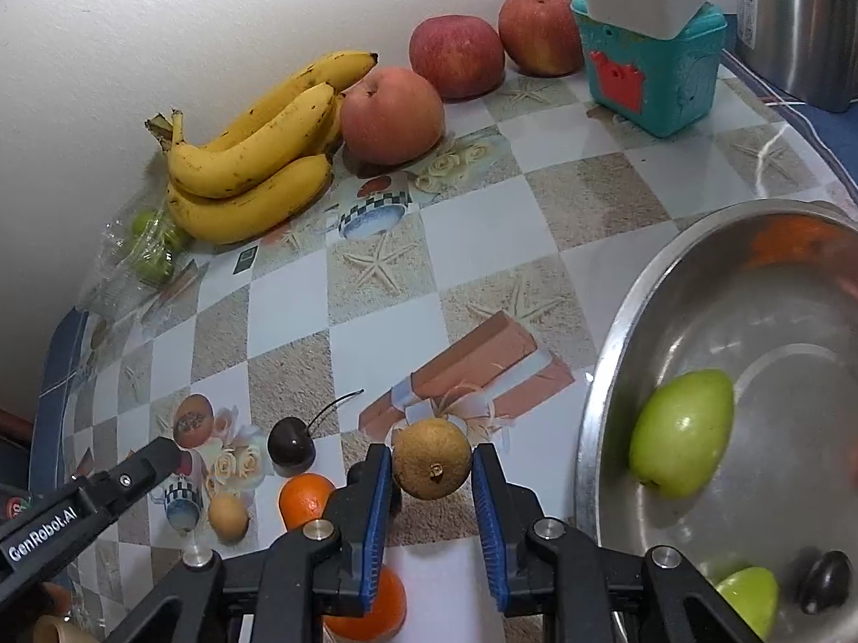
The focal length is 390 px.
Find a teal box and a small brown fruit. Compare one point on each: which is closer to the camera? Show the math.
Teal box: pixel (652, 82), depth ≈ 15.6 cm
Small brown fruit: pixel (430, 450), depth ≈ 11.7 cm
Compare the depths: 11.7 < 15.6
Closer: small brown fruit
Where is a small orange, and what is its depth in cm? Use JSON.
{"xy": [387, 615], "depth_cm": 13.8}
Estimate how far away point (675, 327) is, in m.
0.14
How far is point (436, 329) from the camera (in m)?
0.20
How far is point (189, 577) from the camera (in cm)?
6.0
